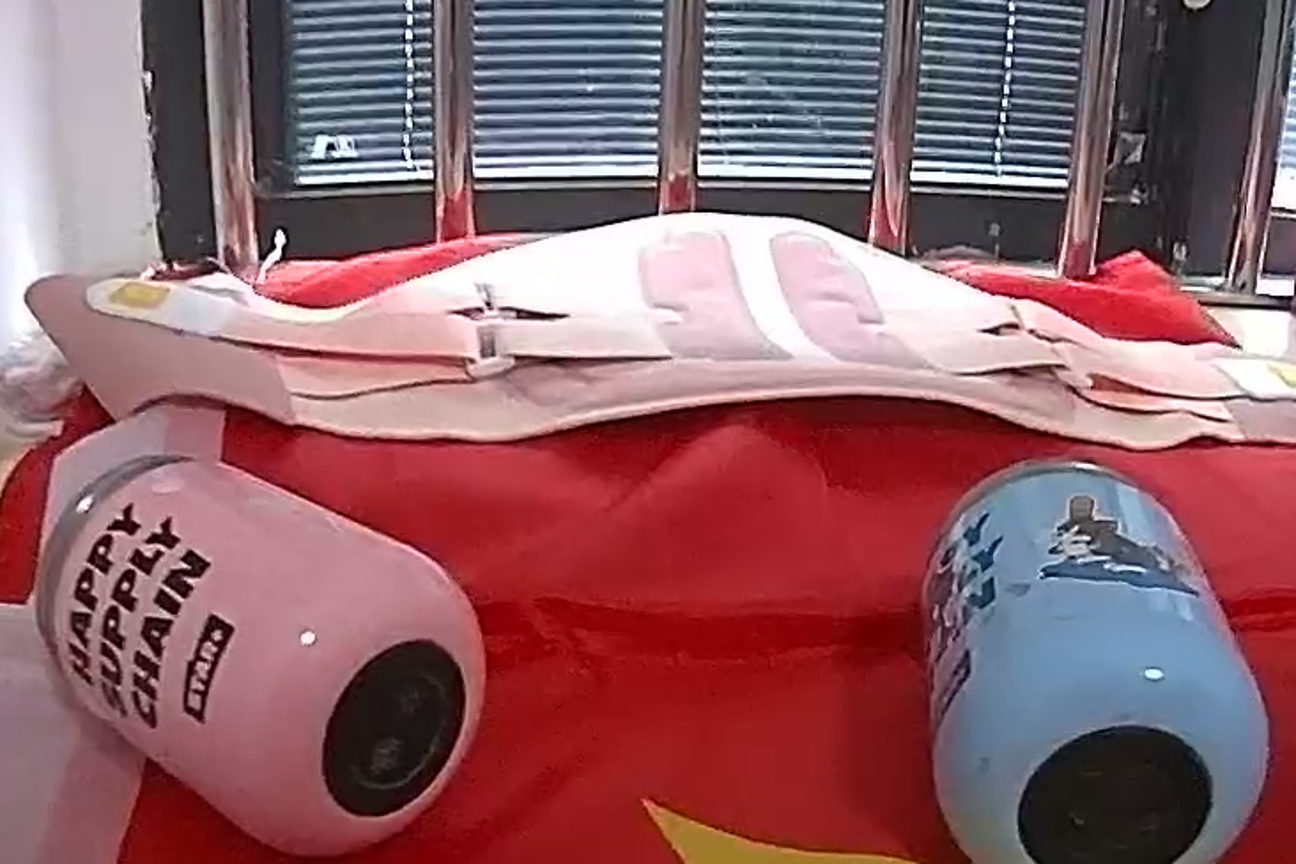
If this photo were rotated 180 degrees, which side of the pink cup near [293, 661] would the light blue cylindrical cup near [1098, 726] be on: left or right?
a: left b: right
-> a
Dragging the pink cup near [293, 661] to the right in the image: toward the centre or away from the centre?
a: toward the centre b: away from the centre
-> a
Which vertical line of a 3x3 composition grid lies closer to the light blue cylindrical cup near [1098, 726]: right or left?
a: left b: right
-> b
